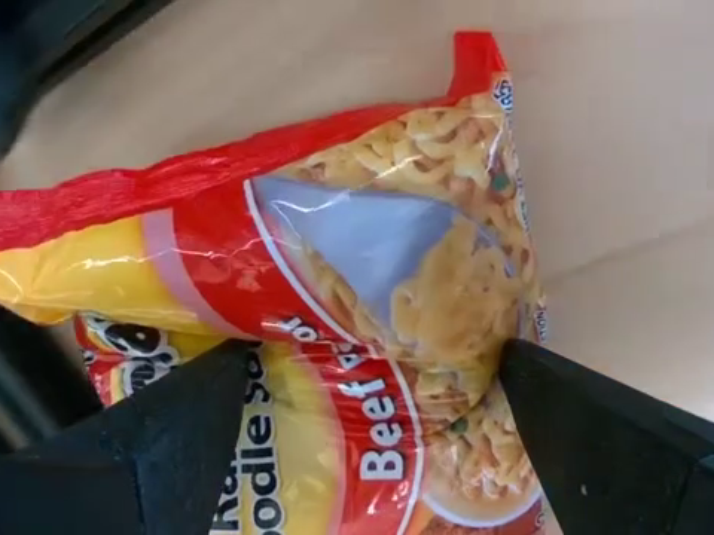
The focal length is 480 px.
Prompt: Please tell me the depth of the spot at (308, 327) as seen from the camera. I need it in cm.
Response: 9.2 cm

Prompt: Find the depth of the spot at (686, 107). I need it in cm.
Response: 10.3 cm

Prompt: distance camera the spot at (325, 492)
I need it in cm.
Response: 10.1 cm

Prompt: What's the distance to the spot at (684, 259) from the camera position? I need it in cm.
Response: 11.6 cm

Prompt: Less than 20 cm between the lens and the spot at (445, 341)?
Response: yes

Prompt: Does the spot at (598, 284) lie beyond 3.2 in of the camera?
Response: yes

